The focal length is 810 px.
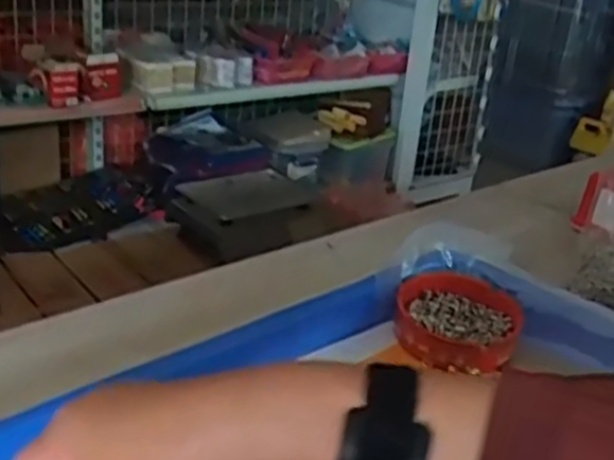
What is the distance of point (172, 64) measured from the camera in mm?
1711

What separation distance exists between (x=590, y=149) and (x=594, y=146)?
0.081 feet

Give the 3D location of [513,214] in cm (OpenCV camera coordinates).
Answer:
(24.7, -1.8, 95.9)

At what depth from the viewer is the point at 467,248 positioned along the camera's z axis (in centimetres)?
68.4

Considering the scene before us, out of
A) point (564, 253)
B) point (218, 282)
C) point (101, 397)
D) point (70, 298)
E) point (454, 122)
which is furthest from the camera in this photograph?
point (454, 122)

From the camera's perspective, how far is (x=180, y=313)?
0.680m

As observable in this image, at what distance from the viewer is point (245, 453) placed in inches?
12.26

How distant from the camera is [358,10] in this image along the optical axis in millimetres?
1961

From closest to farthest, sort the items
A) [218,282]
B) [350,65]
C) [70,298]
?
[218,282] < [70,298] < [350,65]

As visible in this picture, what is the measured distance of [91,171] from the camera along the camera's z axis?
1888 millimetres

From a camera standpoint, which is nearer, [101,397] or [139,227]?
[101,397]

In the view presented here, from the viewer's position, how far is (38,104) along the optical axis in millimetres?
1571

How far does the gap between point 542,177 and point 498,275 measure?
0.388 m

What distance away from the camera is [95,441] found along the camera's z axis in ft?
1.057

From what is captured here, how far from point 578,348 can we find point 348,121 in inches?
58.83

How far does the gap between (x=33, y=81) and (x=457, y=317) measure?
116.6 centimetres

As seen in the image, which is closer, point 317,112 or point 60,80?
point 60,80

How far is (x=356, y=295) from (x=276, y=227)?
1.132 meters

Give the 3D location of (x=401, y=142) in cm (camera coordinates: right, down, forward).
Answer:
(25.6, -23.7, 217.8)

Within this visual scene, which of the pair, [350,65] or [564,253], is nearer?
[564,253]

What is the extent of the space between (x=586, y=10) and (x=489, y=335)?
6.183 ft

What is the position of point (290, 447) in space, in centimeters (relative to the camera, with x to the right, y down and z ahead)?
(-0.7, 8.4, 31.2)

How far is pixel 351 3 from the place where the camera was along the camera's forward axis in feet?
6.442
